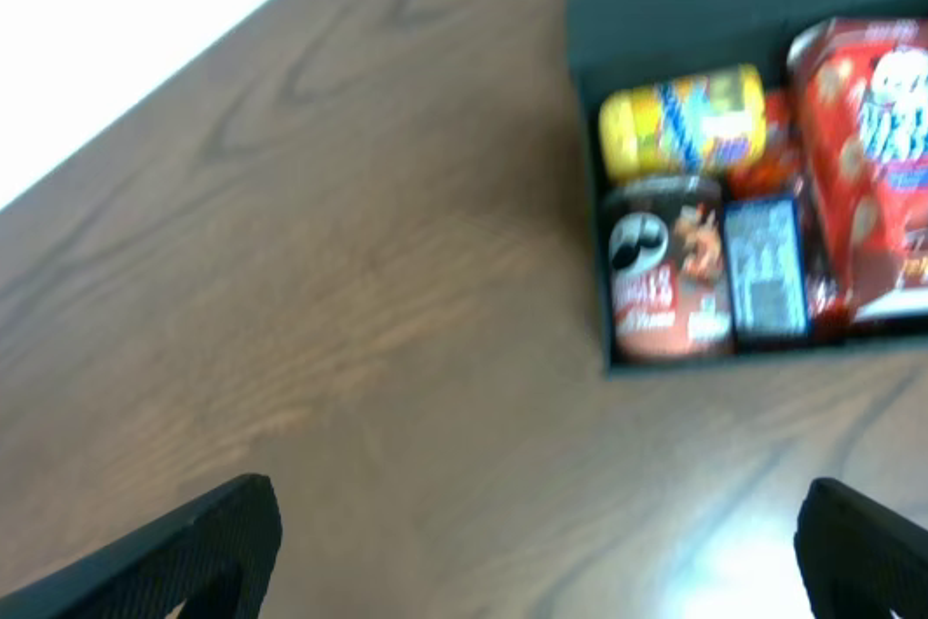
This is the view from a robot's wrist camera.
<question>Is the black box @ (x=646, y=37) left or right of the robot hand?</question>
<answer>right</answer>
<question>Is the red sweet bag @ (x=925, y=260) left or right of the robot hand?</question>
<answer>right</answer>
<question>How much more forward travel do the fingers need to be level with the black box?</question>
<answer>27.9cm</answer>
